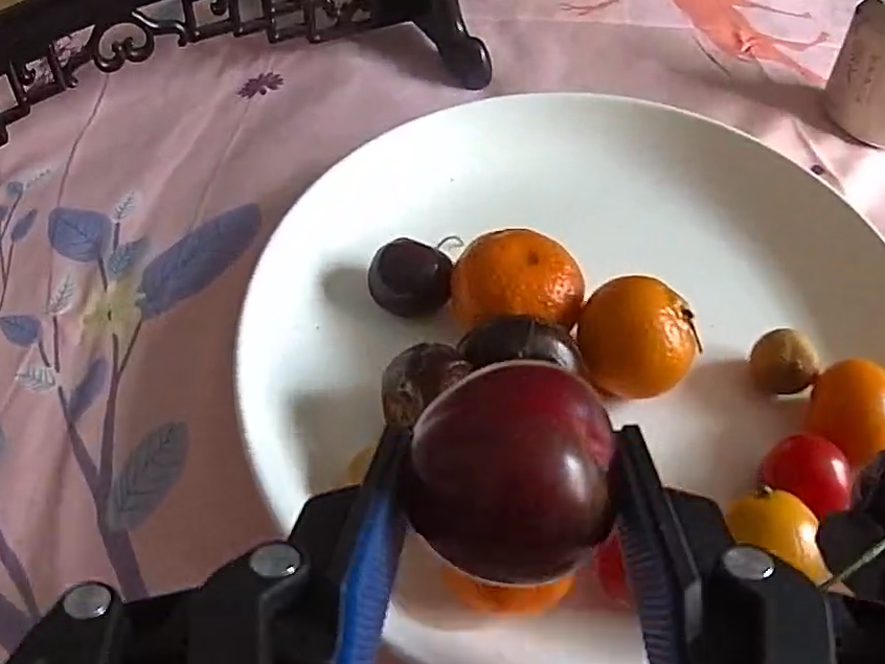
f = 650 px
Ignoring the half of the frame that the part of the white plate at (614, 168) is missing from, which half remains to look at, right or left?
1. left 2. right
2
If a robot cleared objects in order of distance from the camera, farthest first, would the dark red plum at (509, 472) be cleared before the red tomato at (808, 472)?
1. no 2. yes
1
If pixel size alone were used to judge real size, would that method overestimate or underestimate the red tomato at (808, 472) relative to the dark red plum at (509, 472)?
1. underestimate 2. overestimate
1
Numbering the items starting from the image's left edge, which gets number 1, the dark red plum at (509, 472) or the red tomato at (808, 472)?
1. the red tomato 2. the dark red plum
2
